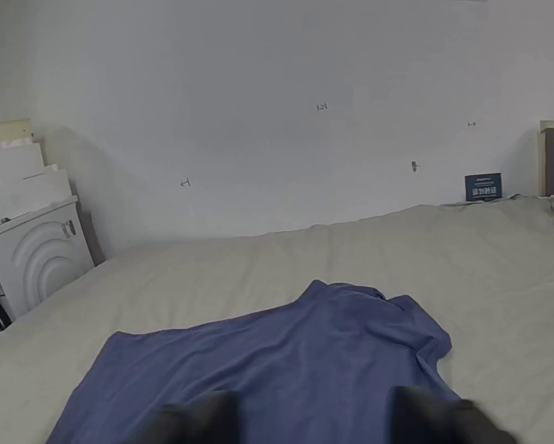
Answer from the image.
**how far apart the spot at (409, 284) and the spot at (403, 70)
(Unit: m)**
0.920

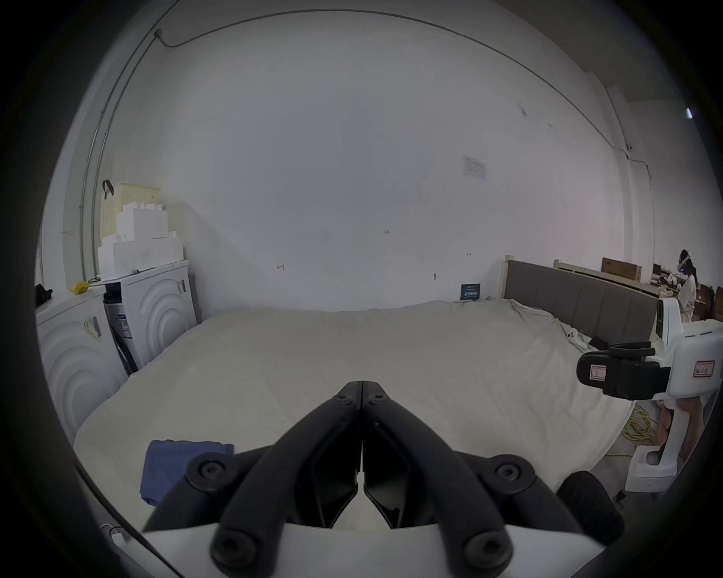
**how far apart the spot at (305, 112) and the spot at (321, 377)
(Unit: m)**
1.469

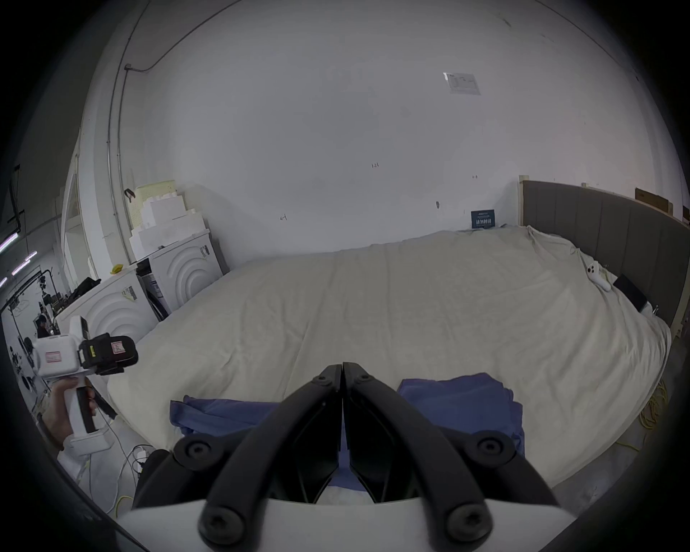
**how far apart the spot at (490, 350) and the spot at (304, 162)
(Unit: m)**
1.293

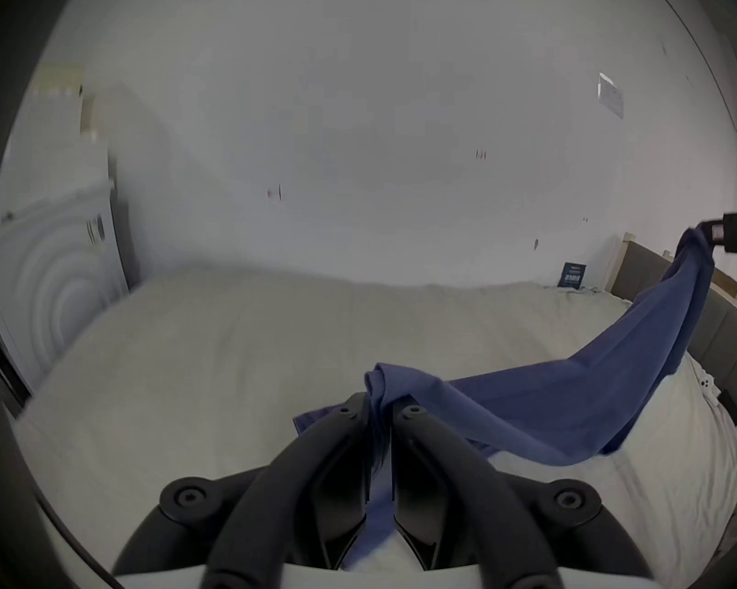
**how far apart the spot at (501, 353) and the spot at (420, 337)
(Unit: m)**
0.201

